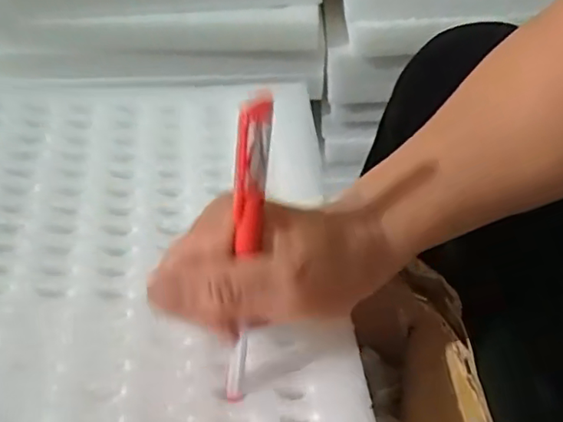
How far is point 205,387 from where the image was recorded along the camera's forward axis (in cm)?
27.3

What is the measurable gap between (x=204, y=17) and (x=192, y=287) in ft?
1.185

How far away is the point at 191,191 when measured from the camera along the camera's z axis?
13.98 inches

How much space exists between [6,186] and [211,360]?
167mm

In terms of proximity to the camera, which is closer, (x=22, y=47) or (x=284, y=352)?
(x=284, y=352)

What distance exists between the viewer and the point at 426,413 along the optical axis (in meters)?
0.446

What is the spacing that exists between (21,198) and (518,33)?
30.6 centimetres

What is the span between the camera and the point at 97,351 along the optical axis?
0.277 m

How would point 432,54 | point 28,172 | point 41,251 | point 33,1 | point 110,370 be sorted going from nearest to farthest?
point 110,370, point 41,251, point 28,172, point 432,54, point 33,1

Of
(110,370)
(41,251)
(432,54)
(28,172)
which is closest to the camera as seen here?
(110,370)

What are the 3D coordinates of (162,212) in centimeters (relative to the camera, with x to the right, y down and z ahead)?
(-7.1, 0.1, 34.4)

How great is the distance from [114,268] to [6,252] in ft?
0.190

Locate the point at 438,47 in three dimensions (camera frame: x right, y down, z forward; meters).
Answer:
(0.116, -0.121, 0.426)

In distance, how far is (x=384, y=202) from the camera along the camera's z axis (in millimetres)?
278

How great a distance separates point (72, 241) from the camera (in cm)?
32.2

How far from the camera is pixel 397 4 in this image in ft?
1.662

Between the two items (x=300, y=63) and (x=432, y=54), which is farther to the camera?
(x=300, y=63)

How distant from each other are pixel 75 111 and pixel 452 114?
24.3 cm

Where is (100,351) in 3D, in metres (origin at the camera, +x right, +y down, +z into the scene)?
(-0.087, 0.068, 0.278)

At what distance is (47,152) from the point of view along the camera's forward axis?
1.195 feet

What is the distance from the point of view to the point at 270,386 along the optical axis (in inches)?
11.08

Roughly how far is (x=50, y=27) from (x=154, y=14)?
0.325 ft

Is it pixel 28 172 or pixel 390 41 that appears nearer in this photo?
pixel 28 172
